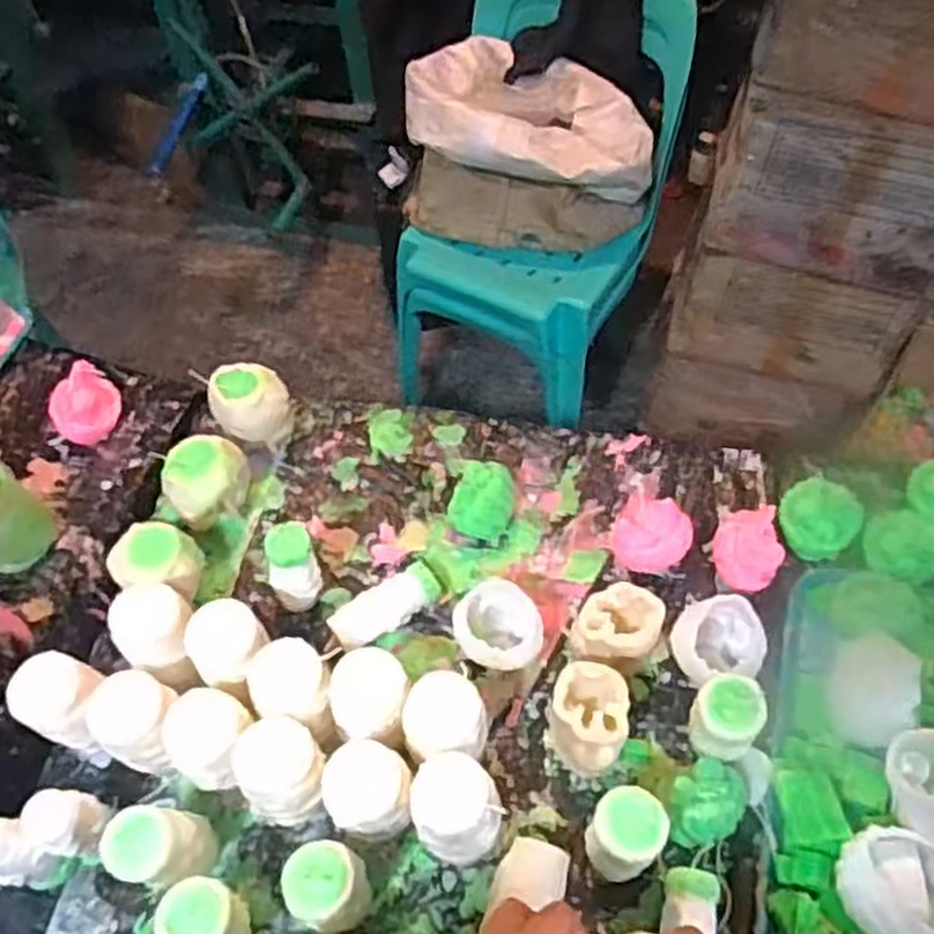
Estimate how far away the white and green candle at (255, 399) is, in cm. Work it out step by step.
Opposite edges: (207, 402), (292, 402)
True size ≈ 8.7 cm
Size in the image = 292 − 207 = 85 px
Focal length ≈ 870 px
Depth = focal length × true size ÷ size in the image = 870 × 8.7 ÷ 85 = 89.0 cm
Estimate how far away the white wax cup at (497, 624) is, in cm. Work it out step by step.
Opposite edges: (497, 577), (497, 671)
True size ≈ 8.3 cm
Size in the image = 671 − 577 = 94 px
Depth = focal length × true size ÷ size in the image = 870 × 8.3 ÷ 94 = 76.8 cm
